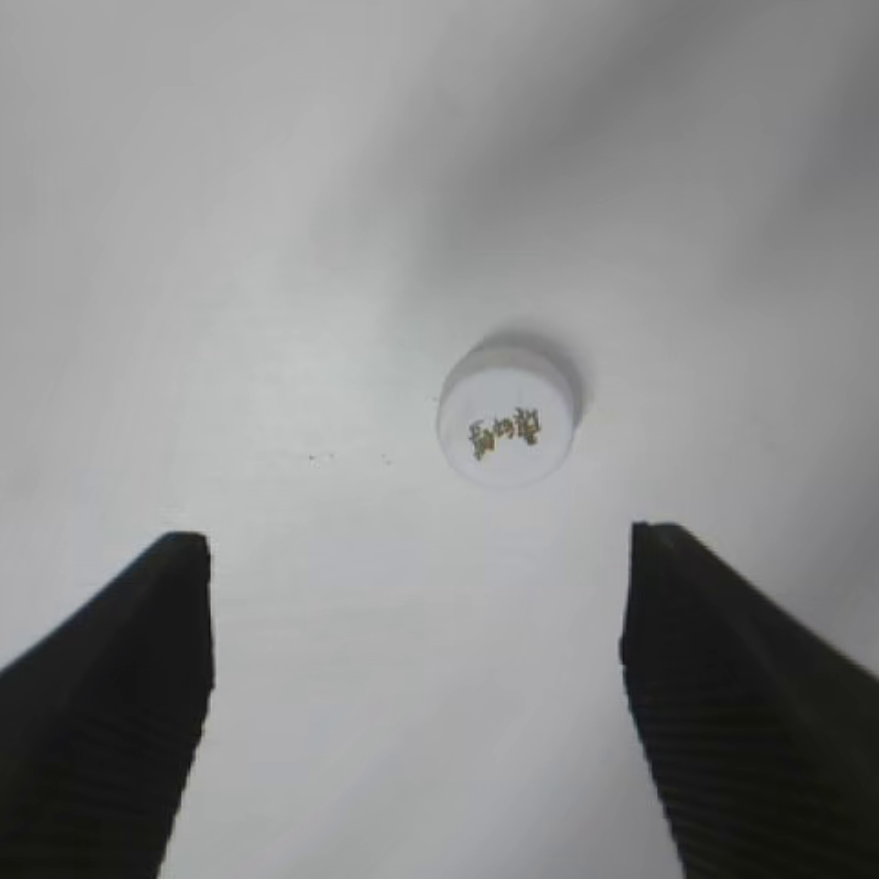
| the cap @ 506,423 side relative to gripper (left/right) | Right |
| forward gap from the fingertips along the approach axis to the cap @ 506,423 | 5.0 centimetres |
